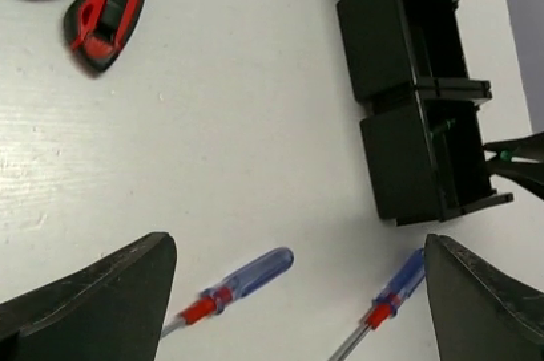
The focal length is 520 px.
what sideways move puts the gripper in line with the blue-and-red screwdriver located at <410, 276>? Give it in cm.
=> 9.7 cm to the right.
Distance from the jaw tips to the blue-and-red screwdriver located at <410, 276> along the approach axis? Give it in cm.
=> About 17.8 cm.
